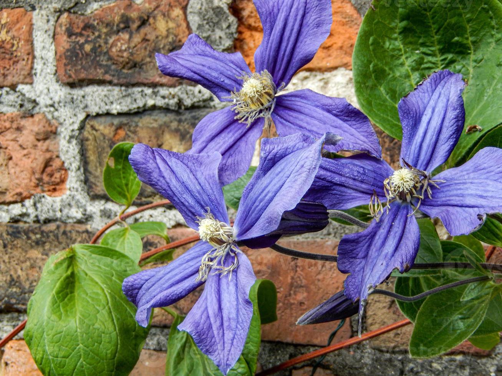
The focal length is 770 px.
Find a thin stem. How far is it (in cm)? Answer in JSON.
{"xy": [431, 291], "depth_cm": 45.5}
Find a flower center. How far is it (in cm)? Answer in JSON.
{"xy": [219, 245], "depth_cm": 43.4}
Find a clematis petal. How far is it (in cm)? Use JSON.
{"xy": [277, 182], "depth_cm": 38.3}
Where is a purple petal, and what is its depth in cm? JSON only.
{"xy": [325, 120], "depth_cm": 42.6}
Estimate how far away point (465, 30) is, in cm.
44.5
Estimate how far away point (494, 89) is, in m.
0.448
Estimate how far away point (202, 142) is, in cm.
45.6
